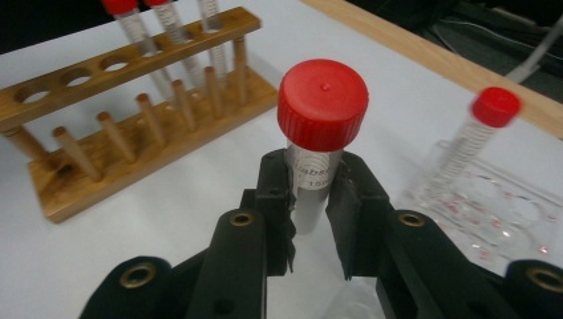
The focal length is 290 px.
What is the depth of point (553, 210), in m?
0.172
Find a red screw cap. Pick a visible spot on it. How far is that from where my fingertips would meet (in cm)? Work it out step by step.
Where the fingertips would meet: at (303, 176), depth ≈ 11.2 cm
Red screw cap: at (323, 89), depth ≈ 5.3 cm
Forward = object depth − fingertip depth = 5.3 − 11.2 = -5.9 cm
Right of the fingertips ≈ -0.1 cm
Down from the fingertips ≈ -1.9 cm
Total distance = √(forward² + right² + down²) = √((-5.9)² + (-0.1)² + (-1.9)²) = 6.2 cm
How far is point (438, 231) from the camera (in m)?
0.066
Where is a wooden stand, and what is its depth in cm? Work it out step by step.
Location: (98, 162)
Edges: (30, 156), (243, 44)
Apparent size = √((243 − 30)² + (156 − 44)²) = 241 px
Actual size ≈ 21.1 cm
Depth = focal length × actual size / apparent size = 290 × 21.1 / 241 = 25.4 cm
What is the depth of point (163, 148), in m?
0.268
